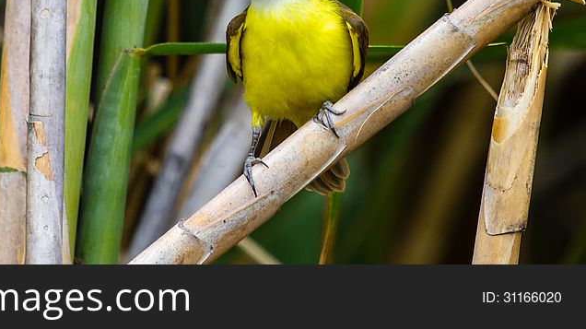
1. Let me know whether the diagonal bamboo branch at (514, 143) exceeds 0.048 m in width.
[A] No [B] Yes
[A]
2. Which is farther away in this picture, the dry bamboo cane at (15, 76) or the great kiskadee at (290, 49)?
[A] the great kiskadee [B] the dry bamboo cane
[A]
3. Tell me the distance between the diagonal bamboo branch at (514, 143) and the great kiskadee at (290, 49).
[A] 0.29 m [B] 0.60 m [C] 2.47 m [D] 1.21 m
[A]
